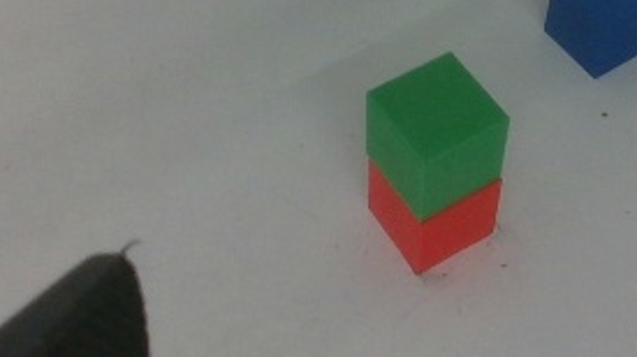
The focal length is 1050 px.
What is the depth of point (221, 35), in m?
0.66
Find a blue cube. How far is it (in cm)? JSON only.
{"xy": [605, 5], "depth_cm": 60.8}
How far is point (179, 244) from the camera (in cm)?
55.7
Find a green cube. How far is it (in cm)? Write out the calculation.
Position in the image: (436, 119)
Edges: (402, 74), (471, 192)
Span in pixels = √((471 - 402)² + (192 - 74)²) = 137 px
True span ≈ 6.7 cm
Distance from the camera = focal length × true span / span in pixels = 1050 × 6.7 / 137 = 51.4 cm
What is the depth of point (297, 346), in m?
0.52
